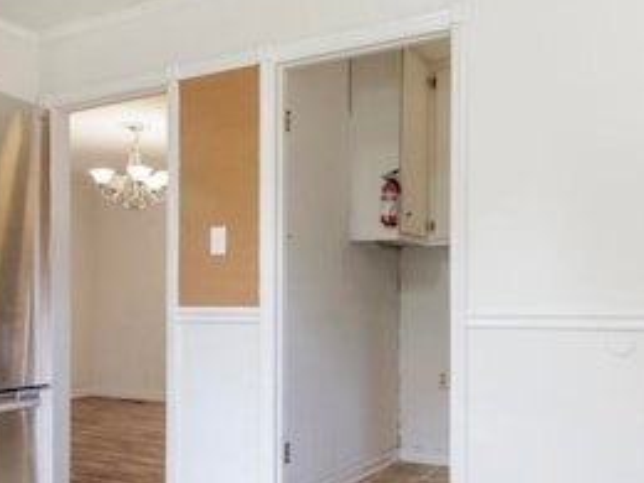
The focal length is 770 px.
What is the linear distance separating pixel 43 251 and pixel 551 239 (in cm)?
185

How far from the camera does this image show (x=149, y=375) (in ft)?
25.8

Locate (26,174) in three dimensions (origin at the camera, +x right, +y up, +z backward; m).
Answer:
(-1.10, 0.24, -2.76)

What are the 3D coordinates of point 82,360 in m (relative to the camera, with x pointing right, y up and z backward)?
(-2.67, -1.32, -8.19)

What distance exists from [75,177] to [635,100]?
645 centimetres

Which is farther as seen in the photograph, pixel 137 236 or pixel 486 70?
pixel 137 236

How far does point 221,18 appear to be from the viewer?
11.7 feet

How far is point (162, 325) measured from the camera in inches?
308

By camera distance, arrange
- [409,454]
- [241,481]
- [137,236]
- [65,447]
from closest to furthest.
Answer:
[241,481], [65,447], [409,454], [137,236]

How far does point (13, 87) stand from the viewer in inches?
154

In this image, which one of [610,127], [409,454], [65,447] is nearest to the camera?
[610,127]

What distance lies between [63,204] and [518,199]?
247cm

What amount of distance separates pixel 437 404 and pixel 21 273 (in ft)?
9.78

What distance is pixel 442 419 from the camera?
482cm

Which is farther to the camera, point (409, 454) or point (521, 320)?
point (409, 454)

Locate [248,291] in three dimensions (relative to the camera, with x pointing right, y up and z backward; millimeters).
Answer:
(-334, -226, -3386)

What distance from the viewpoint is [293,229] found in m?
3.67

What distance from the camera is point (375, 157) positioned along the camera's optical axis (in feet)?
14.6

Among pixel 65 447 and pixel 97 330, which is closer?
pixel 65 447

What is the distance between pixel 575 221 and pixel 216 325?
1.58 meters

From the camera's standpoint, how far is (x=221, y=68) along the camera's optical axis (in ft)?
11.6

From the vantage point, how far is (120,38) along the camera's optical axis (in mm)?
3832

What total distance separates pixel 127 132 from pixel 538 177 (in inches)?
168
